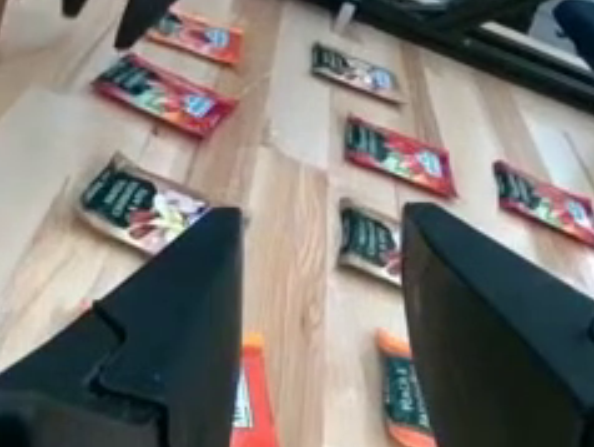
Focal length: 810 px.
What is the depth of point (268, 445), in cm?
28.4
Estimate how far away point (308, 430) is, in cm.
30.2
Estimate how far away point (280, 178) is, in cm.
45.5
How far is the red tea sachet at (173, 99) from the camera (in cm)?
48.6
